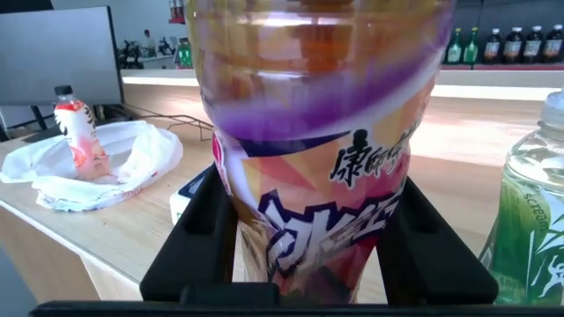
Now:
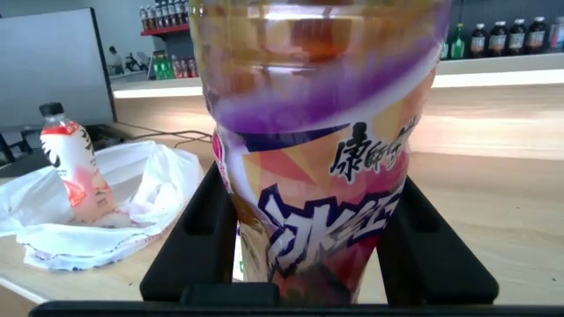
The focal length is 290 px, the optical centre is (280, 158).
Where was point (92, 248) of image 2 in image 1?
[84, 197]
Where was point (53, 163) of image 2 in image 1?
[63, 132]
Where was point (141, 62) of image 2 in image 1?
[173, 47]
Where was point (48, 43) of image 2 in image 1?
[74, 33]
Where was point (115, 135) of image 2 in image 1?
[125, 114]
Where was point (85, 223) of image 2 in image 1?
[85, 180]
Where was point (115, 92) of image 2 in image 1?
[126, 79]
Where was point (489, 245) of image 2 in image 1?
hidden
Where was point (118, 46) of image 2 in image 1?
[151, 30]
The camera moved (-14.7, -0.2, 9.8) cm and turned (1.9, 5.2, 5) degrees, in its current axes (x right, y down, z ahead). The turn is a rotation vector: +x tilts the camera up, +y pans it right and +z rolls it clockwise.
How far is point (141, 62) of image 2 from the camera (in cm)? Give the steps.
Match in image 1: (173, 47)
Lens distortion: small
With the camera's turn undone = (173, 47) rotated by (-1.9, -5.2, -5) degrees = (134, 65)
Shift in x = 134 - 141 = -7 px, too small to triangulate
Depth ≈ 374.0 cm
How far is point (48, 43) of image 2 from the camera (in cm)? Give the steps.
Match in image 1: (74, 33)
Lens distortion: small
With the camera's turn undone = (74, 33) rotated by (-1.9, -5.2, -5) degrees = (24, 56)
Shift in x = 24 - 48 = -24 px
Pixels from centre = 24 - 280 = -256 px
Depth = (focal length · move right - pixels from centre · move ahead) / shift = (290 · (-14.7) - (-256) · 9.8) / (-24) = (-4263 - (-2508.8)) / (-24) = -1754.2 / (-24) = 73.1 cm
